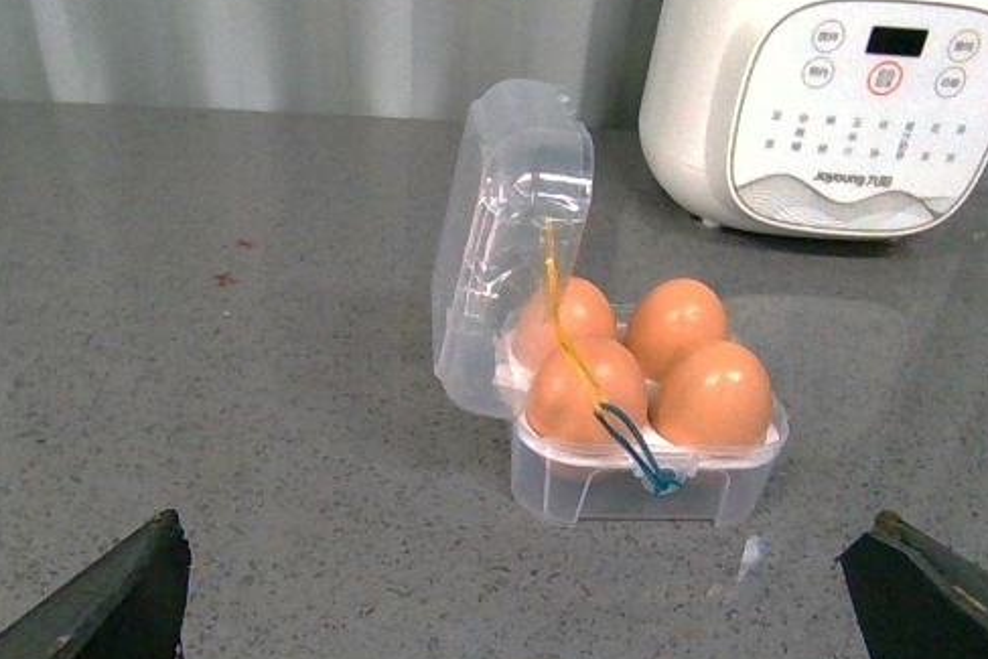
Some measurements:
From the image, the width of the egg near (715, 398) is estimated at 1.5 inches.
